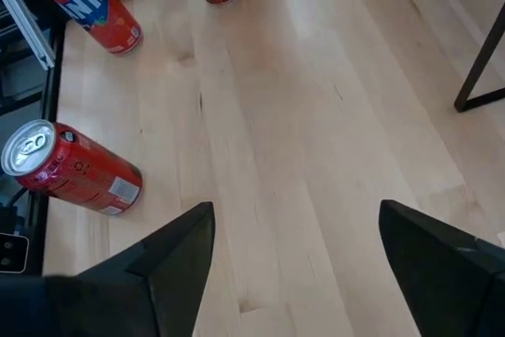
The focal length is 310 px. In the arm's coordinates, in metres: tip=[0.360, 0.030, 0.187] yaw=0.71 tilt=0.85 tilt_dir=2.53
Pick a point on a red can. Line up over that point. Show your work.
Red can: pixel (68, 168)
Where the gripper would land: (339, 279)
Offset right in the picture ~ -0.217 m
Offset up in the picture ~ 0.085 m
Picture right, in the arm's axes = (cos(yaw), sin(yaw)) = (cos(0.71), sin(0.71)) = (0.758, 0.652)
Picture up, in the arm's axes = (-sin(yaw), cos(yaw)) = (-0.652, 0.758)
Move = offset right * picture right + offset up * picture up = -0.217 * (0.758, 0.652) + 0.085 * (-0.652, 0.758) = (-0.220, -0.077) m
New position = tip + move = (0.360, 0.030) + (-0.220, -0.077) = (0.140, -0.047) m
Distance to move = sqrt((-0.220)**2 + (-0.077)**2) = 0.233 m
Lined up before the move (within 0.02 m)? 0.233 >= 0.02, so no
